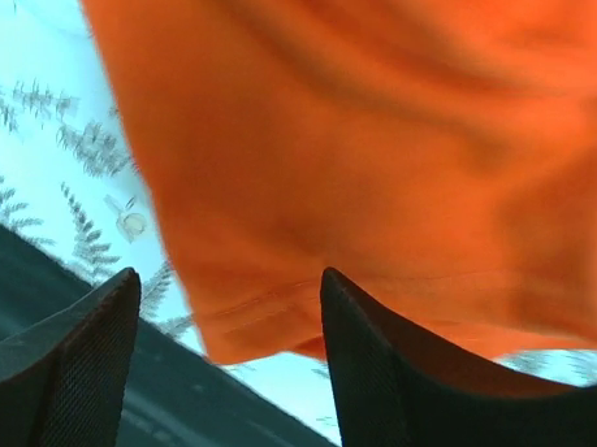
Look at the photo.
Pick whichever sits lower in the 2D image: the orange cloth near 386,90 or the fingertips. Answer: The fingertips are lower in the 2D image.
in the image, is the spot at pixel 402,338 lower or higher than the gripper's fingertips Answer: The spot at pixel 402,338 is lower in the image.
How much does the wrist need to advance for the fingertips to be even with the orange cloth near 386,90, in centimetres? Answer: Estimated 2.6 cm.
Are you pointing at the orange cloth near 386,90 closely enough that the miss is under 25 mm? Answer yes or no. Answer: no
